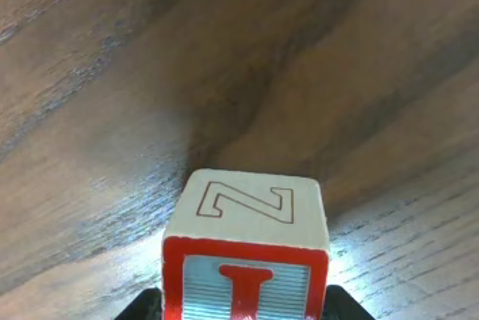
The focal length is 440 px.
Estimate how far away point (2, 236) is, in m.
0.12
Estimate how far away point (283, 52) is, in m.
0.09
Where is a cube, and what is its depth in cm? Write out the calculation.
Location: (245, 240)
Opposite edges: (162, 262), (325, 278)
Apparent span = √((325 - 162)² + (278 - 262)²) = 164 px
Actual span ≈ 2.9 cm
Distance = focal length × actual span / apparent span = 440 × 2.9 / 164 = 7.8 cm
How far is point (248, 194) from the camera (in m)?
0.09
